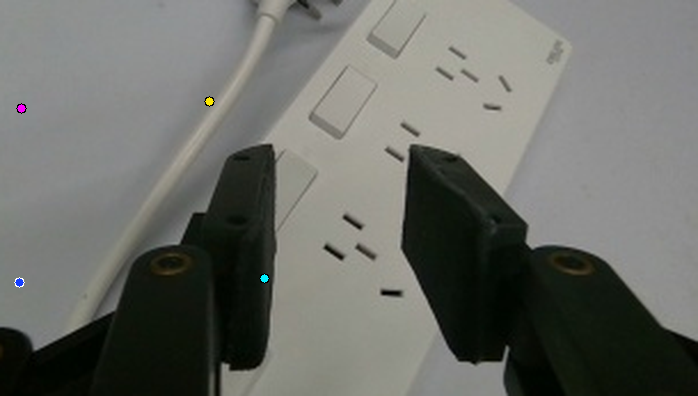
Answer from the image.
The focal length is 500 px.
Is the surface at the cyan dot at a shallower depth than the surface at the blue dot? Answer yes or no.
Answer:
Yes
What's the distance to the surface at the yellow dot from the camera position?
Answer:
19.6 centimetres
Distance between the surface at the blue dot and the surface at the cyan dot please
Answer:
12.0 centimetres
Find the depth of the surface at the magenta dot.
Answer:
17.4 centimetres
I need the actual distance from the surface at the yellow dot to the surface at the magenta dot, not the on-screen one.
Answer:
6.9 centimetres
